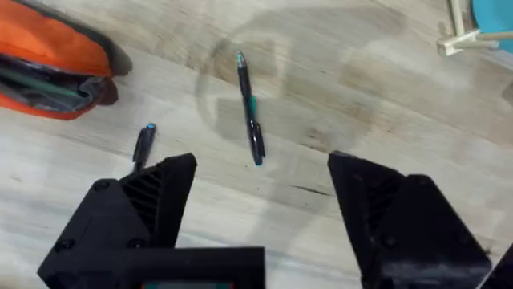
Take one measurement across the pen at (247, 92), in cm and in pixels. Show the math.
Physical span ≈ 14.3 cm
Opposite edges: (240, 51), (260, 164)
Span in pixels = √((260 − 240)² + (164 − 51)²) = 115 px
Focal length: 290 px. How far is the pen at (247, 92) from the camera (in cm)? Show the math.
Depth = focal length × physical span / span in pixels = 290 × 14.3 / 115 = 36.1 cm
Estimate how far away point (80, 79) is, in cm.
32.3
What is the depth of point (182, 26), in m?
0.34
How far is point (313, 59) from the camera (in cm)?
35.5
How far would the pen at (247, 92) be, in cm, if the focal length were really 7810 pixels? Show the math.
Depth = focal length × physical span / span in pixels = 7810 × 14.3 / 115 = 971.2 cm
